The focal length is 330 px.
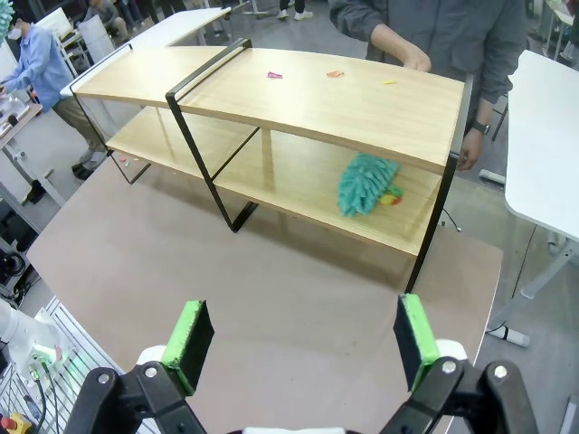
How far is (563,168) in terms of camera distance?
699 millimetres

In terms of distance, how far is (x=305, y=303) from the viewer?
60.5cm

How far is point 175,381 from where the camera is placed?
0.095 metres

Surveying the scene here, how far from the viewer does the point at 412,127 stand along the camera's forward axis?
1.167 ft

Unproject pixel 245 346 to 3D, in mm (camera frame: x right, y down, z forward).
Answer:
(-83, 229, 570)

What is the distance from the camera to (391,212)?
0.503 meters

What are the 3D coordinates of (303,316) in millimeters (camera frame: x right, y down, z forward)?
(25, 175, 590)

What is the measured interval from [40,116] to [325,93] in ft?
17.136

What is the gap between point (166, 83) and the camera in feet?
1.713

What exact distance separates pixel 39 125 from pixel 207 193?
444.6cm

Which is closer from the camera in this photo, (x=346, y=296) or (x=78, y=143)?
(x=346, y=296)

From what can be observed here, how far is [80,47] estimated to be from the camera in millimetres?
3274

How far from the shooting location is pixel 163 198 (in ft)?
2.737

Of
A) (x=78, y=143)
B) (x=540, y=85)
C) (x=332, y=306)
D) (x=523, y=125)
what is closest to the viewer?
(x=332, y=306)

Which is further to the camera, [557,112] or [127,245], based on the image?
[557,112]

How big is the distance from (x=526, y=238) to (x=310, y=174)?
1447 mm

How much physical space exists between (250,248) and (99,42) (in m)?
2.604

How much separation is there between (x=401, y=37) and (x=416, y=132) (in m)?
0.417

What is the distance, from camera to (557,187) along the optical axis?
0.666 metres

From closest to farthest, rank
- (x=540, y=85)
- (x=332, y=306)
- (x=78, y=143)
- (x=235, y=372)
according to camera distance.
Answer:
(x=235, y=372) < (x=332, y=306) < (x=540, y=85) < (x=78, y=143)

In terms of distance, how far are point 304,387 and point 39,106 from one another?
2.229m

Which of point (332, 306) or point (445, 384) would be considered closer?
point (445, 384)

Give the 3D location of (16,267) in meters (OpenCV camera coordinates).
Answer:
(-2.006, 0.324, 1.768)
